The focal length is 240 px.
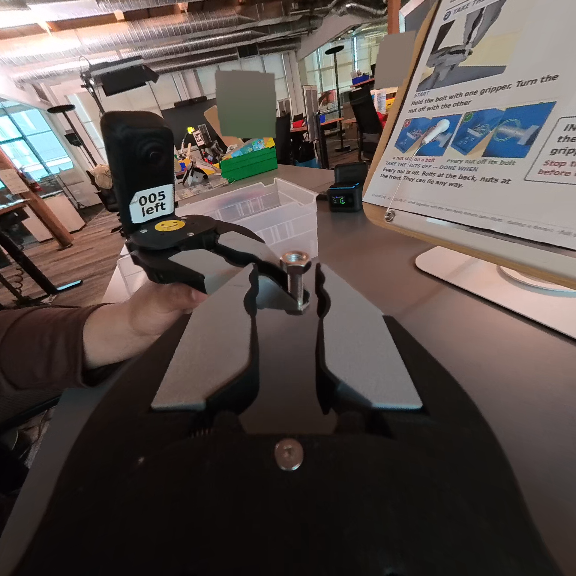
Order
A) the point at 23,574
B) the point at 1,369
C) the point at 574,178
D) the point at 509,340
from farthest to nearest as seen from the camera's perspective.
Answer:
the point at 1,369 → the point at 509,340 → the point at 574,178 → the point at 23,574

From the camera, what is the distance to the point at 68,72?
4584mm

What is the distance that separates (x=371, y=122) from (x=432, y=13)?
2508 millimetres

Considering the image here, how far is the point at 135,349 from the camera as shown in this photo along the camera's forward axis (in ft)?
0.868

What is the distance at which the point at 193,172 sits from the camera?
1448 millimetres

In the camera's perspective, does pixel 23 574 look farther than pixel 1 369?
No

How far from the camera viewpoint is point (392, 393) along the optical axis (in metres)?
0.066

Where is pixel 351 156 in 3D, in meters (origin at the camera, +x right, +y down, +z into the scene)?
(1.304, -2.704, 4.967)

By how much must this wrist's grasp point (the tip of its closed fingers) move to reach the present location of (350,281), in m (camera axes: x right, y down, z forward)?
(0.086, 0.004, 0.179)

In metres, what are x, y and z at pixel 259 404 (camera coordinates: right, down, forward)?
(-0.025, 0.104, 0.214)

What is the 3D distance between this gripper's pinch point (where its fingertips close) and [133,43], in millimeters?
6607

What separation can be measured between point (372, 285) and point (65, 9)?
5.060 m

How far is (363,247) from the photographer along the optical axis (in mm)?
399

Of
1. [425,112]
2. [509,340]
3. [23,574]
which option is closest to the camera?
[23,574]

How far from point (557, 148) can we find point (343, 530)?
0.251 m

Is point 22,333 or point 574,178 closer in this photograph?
point 574,178

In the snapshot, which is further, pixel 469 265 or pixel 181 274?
pixel 469 265

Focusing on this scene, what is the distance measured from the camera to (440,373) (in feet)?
0.235

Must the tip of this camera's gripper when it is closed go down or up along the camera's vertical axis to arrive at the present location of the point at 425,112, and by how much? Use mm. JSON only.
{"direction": "up", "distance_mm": 163}

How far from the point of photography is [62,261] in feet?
11.348

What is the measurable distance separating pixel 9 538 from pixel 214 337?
0.831 feet

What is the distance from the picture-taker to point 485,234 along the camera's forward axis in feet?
0.628

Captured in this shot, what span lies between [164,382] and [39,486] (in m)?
0.253

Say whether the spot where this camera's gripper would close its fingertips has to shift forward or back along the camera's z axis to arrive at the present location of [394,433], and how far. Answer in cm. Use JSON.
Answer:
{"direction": "back", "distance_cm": 9.6}

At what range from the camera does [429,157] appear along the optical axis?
236 millimetres

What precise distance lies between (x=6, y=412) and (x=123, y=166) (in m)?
0.425

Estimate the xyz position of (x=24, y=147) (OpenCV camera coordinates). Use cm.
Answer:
(-538.4, -287.7, 493.7)
